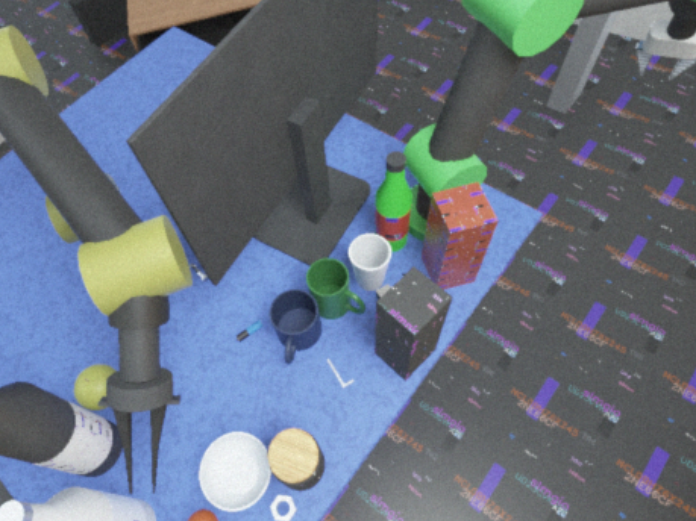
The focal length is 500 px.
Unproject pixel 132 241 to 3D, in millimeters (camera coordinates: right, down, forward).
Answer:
(-245, -22, 552)

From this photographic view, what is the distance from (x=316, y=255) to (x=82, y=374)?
1.467 feet

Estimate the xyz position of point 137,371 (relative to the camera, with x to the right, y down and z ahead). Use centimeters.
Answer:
(-25.2, 13.3, 58.6)

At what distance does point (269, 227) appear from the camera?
976 millimetres

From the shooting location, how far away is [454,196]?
0.768m

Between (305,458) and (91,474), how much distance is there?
35.1 centimetres

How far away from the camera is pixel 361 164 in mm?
1056

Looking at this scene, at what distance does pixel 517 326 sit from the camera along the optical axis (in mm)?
1779

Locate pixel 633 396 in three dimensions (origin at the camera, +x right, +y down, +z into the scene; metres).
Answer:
(0.868, 0.414, 1.661)

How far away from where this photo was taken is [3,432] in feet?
1.822

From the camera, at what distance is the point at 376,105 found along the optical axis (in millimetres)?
2310

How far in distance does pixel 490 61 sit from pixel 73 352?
2.713ft

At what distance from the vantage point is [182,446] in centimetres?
79.4

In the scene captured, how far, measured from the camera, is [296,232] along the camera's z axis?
969 millimetres

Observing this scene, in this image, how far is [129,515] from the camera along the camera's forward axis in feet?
2.162

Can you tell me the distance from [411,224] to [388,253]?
0.122 metres

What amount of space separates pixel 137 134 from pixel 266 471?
20.77 inches
